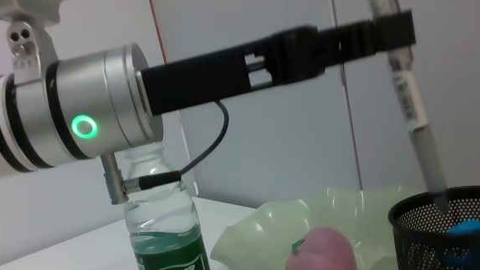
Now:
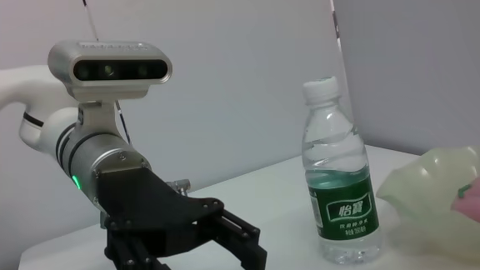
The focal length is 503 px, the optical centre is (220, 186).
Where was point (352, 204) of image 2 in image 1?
[183, 269]
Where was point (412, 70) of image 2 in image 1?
[242, 124]
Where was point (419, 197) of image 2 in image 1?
[255, 254]
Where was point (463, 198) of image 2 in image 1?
[297, 255]
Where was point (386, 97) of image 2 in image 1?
[220, 150]
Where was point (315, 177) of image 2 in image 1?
[141, 241]
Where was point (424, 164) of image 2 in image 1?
[258, 219]
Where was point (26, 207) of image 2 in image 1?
out of view
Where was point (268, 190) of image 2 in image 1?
[100, 254]
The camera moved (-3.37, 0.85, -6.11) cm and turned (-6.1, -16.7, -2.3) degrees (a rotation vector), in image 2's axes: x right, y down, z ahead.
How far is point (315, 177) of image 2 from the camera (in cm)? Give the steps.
Same point in image 1: (141, 241)
Lens distortion: small
Without the rotation = (141, 241) rotated by (6.1, 16.7, 2.3) degrees = (288, 187)
Disparity in x = 288 - 315 = -27 px
Pixels from centre = 288 - 220 = 68 px
Depth = (focal length · move right - pixels from centre · move ahead) / disparity = (503 · (-3.37) - 68 · (-6.11)) / (-27) = (-1695.11 - (-415.48)) / (-27) = -1279.63 / (-27) = 47.4 cm
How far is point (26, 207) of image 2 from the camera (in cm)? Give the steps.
Same point in image 1: out of view, so can't triangulate
Depth by eye ≈ 82.0 cm
